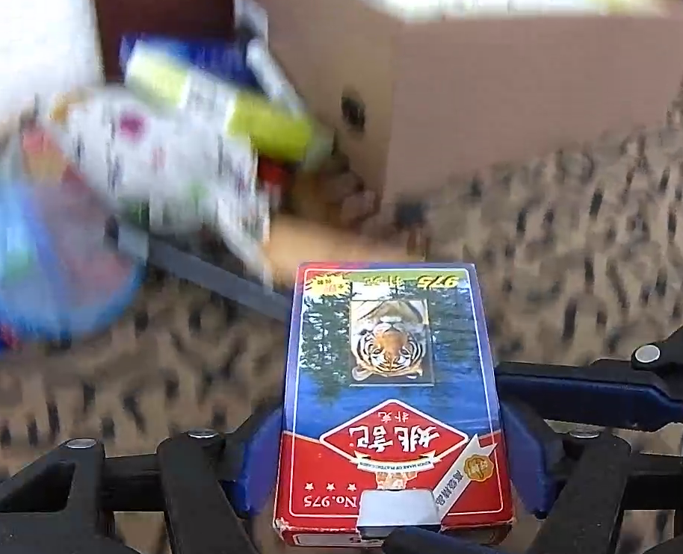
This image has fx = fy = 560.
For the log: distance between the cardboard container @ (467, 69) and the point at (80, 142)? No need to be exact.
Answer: approximately 208 mm
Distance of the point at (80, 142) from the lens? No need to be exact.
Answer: approximately 265 mm
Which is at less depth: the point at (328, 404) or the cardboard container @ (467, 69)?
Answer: the point at (328, 404)
